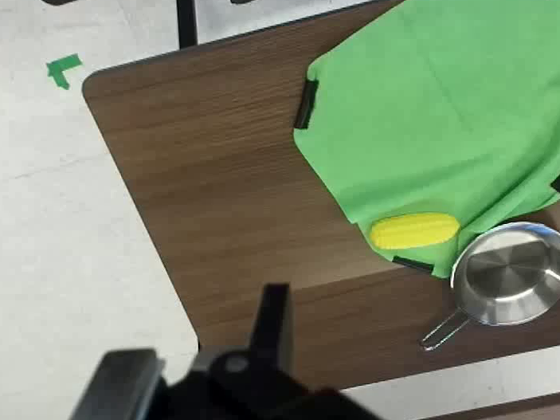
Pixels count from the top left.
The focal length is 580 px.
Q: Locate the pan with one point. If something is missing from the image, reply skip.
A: (512, 272)
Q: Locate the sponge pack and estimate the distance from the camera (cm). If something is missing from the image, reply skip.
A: skip
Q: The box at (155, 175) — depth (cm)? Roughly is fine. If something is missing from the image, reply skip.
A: skip
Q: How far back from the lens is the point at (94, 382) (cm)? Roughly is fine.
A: roughly 11 cm
